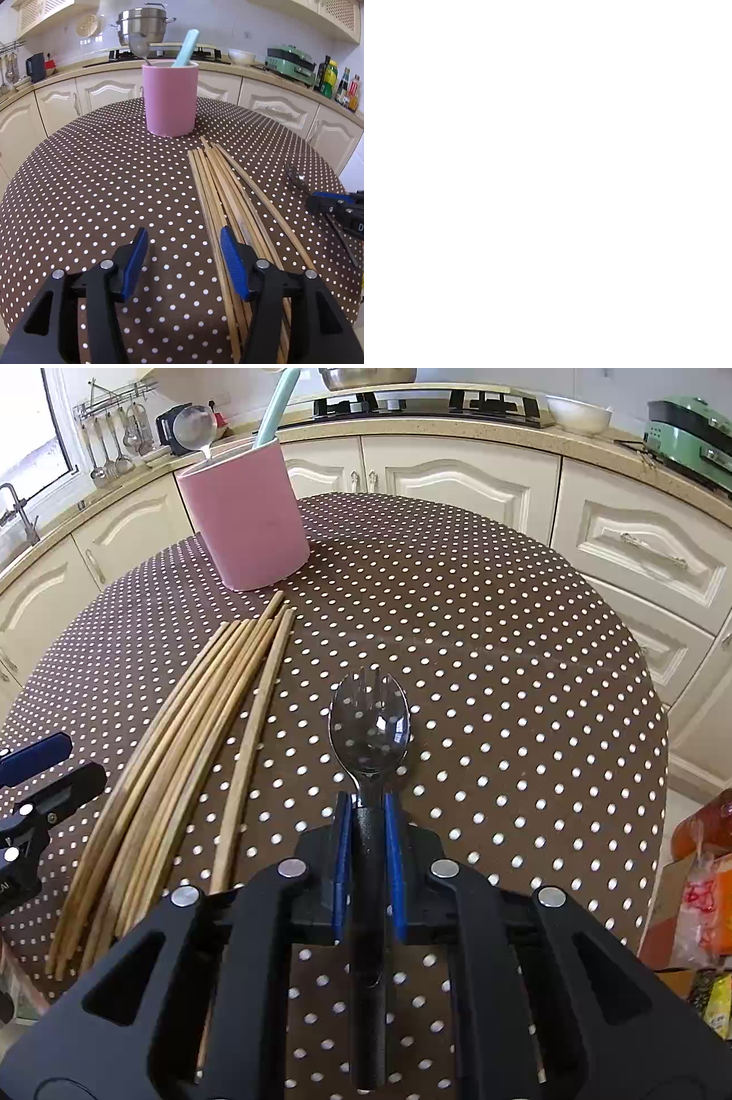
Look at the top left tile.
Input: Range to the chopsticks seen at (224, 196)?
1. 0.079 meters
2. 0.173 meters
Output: 2.
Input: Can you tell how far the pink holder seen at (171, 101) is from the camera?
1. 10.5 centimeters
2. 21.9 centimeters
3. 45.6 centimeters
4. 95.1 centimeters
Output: 2.
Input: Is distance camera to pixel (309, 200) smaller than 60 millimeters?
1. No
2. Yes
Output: 1.
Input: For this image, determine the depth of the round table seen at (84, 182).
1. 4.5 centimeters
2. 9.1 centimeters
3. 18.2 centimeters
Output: 3.
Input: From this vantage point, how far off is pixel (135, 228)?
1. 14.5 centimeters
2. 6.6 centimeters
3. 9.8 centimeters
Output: 1.
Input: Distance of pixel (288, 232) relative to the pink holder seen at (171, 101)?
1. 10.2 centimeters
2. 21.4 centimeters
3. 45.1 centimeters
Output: 2.
